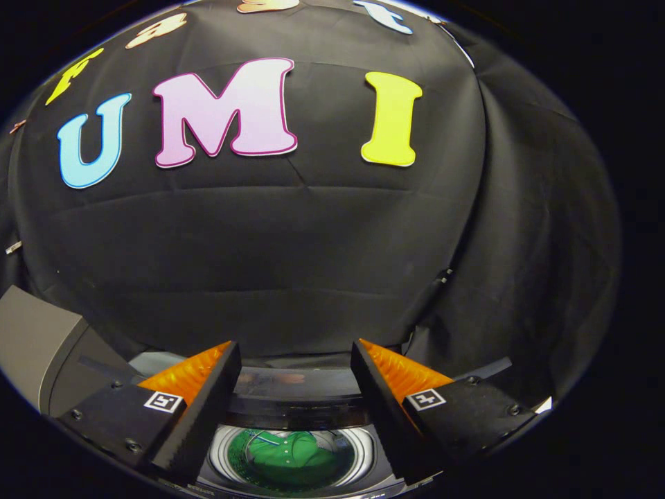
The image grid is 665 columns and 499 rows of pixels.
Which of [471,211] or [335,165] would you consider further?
[471,211]

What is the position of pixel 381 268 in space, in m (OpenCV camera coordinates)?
(0.150, 0.065, 0.668)

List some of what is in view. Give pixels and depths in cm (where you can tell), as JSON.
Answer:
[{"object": "black cloth wall", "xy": [278, 263], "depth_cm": 60.5}, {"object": "dark glossy panel", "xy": [299, 389]}, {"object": "green garment", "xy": [292, 454]}]

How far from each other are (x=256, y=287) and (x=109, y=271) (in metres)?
0.566

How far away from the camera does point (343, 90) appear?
1.356 feet

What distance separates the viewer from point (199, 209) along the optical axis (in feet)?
1.598

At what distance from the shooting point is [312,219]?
56.9 cm

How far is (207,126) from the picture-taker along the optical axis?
38.6cm

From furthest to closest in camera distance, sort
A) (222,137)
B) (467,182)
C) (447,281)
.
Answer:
1. (447,281)
2. (467,182)
3. (222,137)

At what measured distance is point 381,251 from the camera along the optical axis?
647 millimetres

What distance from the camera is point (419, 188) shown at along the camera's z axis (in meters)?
0.585

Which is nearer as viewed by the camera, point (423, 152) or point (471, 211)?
point (423, 152)

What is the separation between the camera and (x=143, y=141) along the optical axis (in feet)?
1.125

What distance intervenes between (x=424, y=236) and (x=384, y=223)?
145 millimetres

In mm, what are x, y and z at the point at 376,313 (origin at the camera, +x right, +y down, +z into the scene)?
(158, 252, 738)

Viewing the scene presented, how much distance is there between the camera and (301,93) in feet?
1.308

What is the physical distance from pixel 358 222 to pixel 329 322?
0.394 m

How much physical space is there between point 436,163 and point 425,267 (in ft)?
1.226
